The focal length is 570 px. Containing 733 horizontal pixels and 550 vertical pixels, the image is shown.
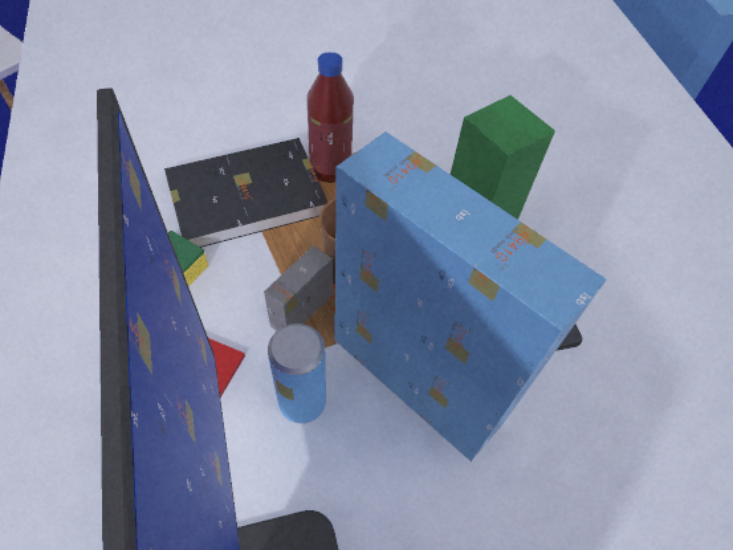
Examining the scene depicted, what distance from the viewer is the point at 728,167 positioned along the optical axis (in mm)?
878

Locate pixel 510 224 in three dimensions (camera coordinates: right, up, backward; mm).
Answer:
(104, 36, -416)

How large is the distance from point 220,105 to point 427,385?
586mm

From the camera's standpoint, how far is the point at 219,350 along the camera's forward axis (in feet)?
2.150

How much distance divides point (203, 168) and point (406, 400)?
1.397ft

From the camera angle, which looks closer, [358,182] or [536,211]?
[358,182]

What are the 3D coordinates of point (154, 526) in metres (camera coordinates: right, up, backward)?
(-0.078, -0.093, -0.207)

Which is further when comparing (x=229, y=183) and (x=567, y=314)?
(x=229, y=183)

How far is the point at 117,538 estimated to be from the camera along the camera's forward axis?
175 millimetres

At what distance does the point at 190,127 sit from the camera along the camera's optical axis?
2.866 feet

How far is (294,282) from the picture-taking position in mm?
627

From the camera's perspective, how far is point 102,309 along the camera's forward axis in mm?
221

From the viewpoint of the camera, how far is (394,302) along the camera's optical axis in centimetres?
51.0

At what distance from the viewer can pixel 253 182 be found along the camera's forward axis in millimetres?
783

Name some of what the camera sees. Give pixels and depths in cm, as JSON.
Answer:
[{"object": "book", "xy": [244, 192], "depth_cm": 77.2}, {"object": "box", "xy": [501, 153], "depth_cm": 60.6}, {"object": "bottle", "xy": [329, 118], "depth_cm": 72.5}]

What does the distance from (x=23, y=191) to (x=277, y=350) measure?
51.3 cm

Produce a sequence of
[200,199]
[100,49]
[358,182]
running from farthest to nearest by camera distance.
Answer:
[100,49]
[200,199]
[358,182]

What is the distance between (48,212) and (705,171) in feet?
3.099
